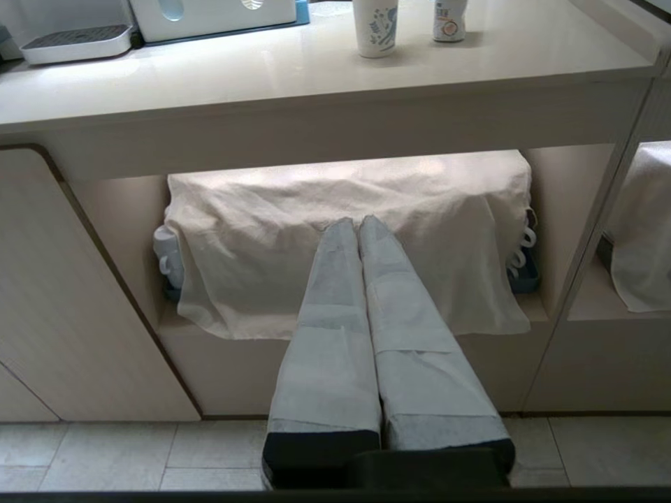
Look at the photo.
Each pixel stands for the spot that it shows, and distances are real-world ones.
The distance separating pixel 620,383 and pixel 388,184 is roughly 70.1 centimetres.
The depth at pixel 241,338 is 93.3 centimetres.
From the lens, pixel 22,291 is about 84.8 centimetres away.
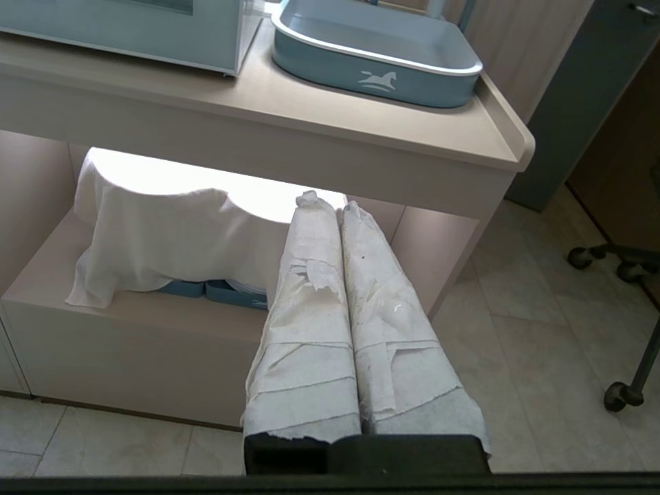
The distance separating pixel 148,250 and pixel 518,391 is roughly 125.7 centimetres.
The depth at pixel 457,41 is 87.4 centimetres.
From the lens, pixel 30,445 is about 102.2 centimetres away.
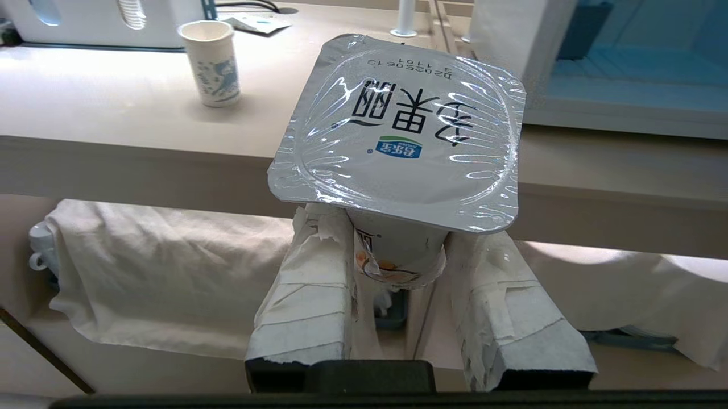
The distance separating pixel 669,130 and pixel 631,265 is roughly 29.9 centimetres.
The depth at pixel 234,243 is 74.6 centimetres.
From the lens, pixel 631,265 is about 67.5 centimetres away.
